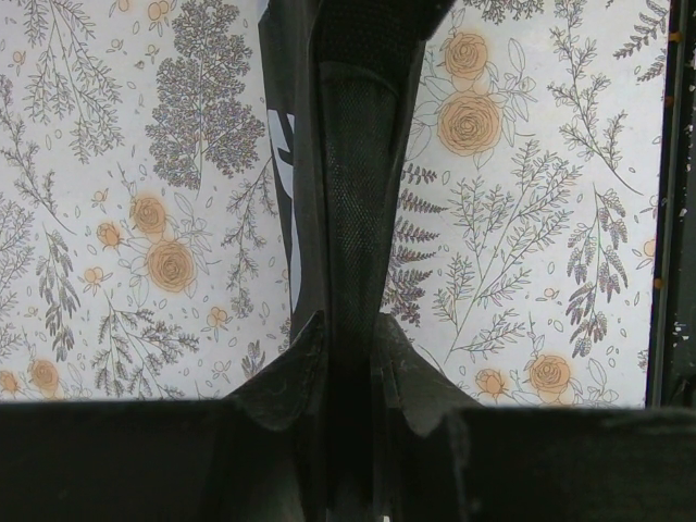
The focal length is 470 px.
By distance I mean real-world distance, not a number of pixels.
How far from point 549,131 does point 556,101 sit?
0.018m

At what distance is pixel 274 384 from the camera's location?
8.8 centimetres

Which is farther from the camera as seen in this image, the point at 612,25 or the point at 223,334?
the point at 223,334

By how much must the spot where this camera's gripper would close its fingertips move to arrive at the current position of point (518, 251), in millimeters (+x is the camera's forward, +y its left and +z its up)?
(152, -108, 26)

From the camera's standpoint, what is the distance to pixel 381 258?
0.109m

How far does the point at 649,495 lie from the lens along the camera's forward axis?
0.029 m

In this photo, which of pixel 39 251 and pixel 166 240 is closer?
pixel 166 240

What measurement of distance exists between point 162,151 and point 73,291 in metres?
0.140

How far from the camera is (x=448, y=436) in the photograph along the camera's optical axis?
1.53 inches

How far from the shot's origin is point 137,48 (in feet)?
1.094

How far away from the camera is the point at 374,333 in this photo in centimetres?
12.0

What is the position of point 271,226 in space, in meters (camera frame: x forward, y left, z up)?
(0.334, 0.054, 0.024)

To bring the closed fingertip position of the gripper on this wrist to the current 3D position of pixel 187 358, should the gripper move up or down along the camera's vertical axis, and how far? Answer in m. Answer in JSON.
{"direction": "down", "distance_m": 0.056}

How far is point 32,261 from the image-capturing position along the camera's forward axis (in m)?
0.383

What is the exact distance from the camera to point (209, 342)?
361 millimetres

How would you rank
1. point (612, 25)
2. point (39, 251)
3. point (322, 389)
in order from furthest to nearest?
point (39, 251) → point (612, 25) → point (322, 389)

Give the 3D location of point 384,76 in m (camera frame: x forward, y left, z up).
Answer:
(0.104, -0.008, 0.041)

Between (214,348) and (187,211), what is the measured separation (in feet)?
0.346

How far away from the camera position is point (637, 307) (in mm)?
290

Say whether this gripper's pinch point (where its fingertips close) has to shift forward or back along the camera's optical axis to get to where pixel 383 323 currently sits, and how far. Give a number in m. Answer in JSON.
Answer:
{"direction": "back", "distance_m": 0.020}

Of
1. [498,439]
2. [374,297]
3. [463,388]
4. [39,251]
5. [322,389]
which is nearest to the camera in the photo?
[498,439]

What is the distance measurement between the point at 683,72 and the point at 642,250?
0.348ft

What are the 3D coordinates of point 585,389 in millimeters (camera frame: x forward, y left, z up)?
(306, -160, -87)

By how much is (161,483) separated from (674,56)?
33.6 cm

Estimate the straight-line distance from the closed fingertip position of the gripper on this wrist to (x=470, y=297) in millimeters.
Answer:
182

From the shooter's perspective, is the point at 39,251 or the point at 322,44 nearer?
the point at 322,44

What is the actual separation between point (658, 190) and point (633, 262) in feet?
0.151
